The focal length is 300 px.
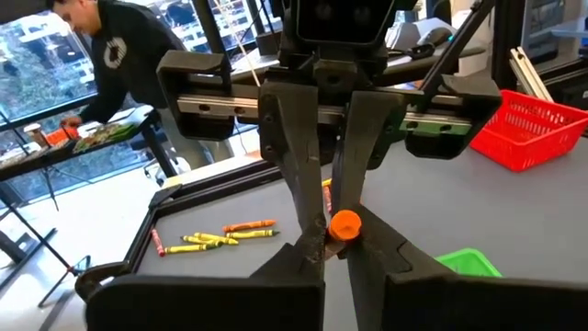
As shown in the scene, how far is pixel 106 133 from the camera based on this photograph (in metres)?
1.738

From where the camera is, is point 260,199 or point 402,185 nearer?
point 402,185

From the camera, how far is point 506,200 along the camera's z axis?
37.9 cm

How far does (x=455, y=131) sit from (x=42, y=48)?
3.583 meters

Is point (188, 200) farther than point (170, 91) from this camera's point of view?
Yes

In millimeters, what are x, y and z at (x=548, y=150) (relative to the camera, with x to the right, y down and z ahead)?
(345, -25, 403)

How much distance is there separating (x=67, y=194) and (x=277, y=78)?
12.847ft

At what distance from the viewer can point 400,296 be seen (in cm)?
4.9

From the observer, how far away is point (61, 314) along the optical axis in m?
1.659

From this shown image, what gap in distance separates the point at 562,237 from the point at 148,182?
10.448 ft

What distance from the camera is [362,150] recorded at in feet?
0.460

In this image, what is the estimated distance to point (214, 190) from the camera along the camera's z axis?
22.89 inches

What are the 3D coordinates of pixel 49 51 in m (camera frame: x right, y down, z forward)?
(-2.245, -1.056, 2.667)

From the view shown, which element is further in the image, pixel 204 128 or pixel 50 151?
pixel 50 151

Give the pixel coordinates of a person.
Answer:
[124, 51]

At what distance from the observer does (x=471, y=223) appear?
1.190ft

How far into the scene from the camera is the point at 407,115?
0.559 ft

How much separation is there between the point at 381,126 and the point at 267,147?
0.065m
